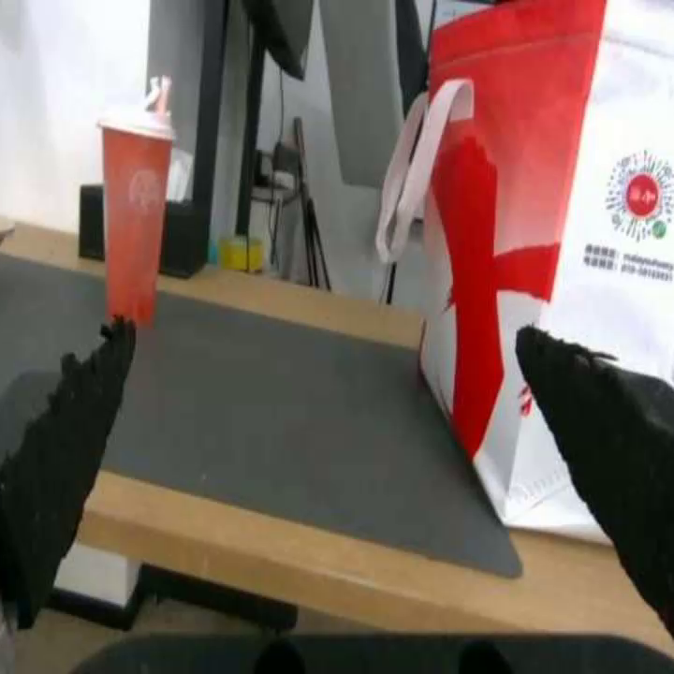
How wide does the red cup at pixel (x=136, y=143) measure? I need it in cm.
roughly 6.7 centimeters

